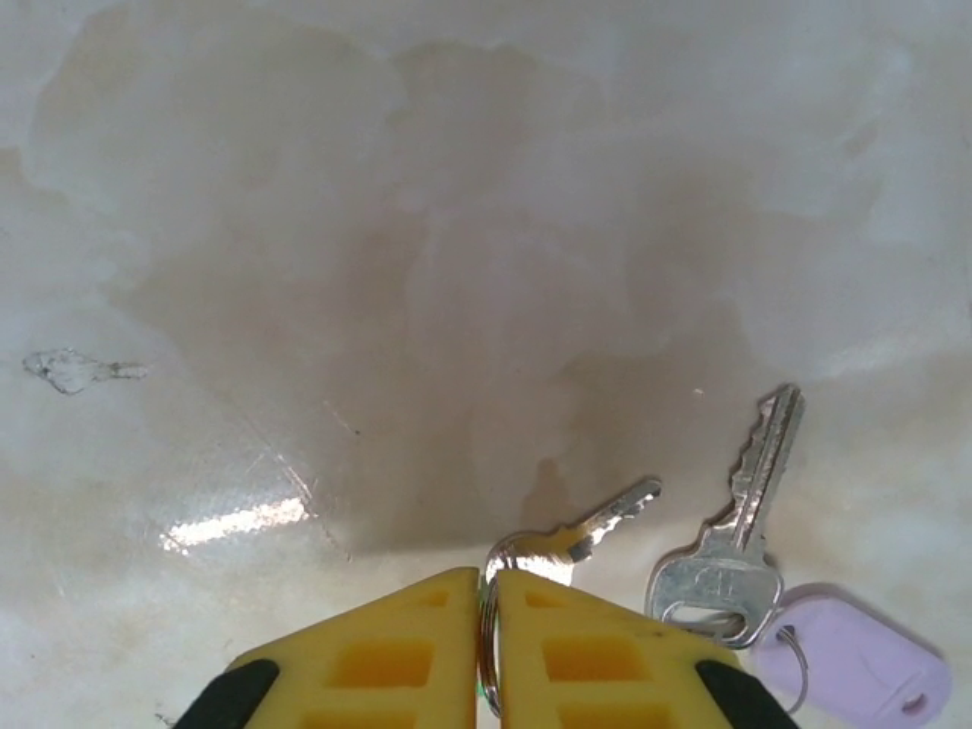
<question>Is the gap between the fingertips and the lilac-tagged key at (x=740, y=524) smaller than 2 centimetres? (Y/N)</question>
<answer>N</answer>
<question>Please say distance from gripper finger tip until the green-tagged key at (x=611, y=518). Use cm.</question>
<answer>Distance from the claw tips to the green-tagged key at (x=611, y=518) is estimated at 2.6 centimetres.</answer>
